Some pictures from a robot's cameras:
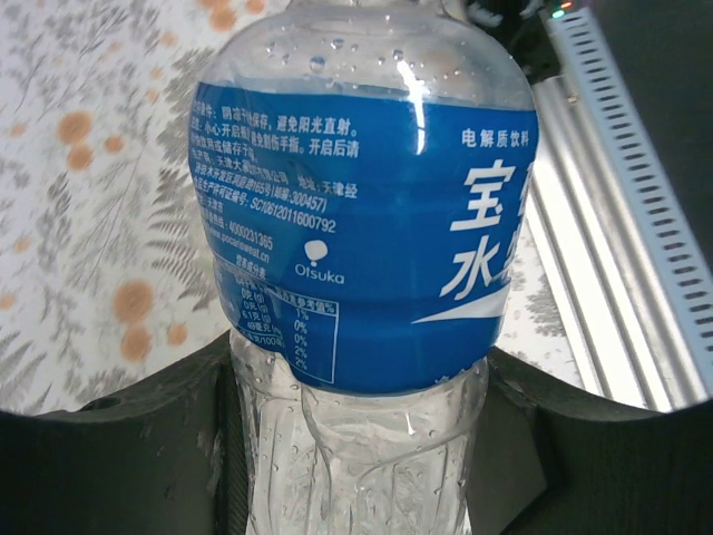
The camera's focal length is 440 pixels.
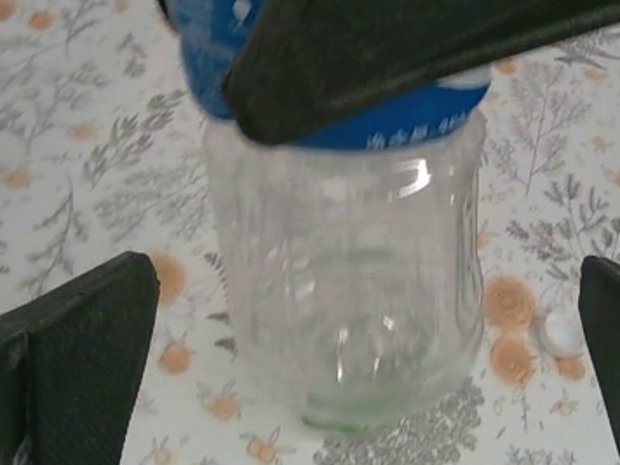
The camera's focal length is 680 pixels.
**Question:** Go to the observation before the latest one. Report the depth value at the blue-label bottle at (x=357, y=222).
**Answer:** 6.0 centimetres

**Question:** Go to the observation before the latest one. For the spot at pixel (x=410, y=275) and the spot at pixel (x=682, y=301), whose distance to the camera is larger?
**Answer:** the spot at pixel (x=682, y=301)

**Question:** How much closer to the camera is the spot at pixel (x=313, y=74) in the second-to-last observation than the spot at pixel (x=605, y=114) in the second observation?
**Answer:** 50.3 centimetres

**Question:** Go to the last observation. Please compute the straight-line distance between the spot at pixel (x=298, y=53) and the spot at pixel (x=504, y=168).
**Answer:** 45.3 centimetres

